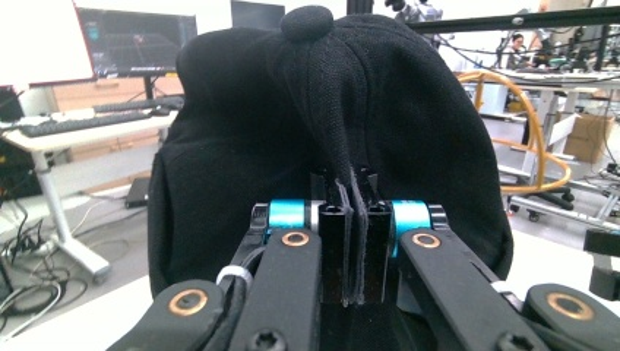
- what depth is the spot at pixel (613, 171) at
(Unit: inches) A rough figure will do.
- The depth is 111 in.
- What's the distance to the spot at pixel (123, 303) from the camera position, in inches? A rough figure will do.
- It's about 16 in away.
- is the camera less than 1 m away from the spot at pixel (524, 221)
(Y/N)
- N
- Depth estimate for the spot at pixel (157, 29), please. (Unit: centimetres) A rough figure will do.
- I'd estimate 164 cm.
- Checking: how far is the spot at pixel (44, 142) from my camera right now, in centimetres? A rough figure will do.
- It's 107 cm away.
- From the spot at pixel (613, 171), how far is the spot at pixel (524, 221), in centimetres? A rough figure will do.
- About 141 cm.
